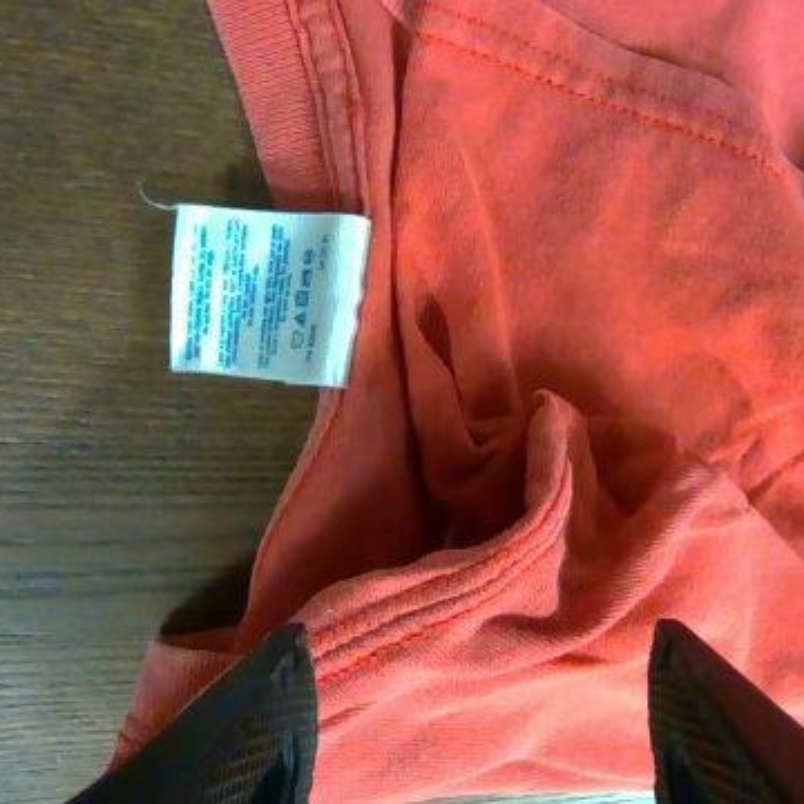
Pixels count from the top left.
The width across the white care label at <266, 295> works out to 3.7 cm.
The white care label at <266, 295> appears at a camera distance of 14.6 cm.
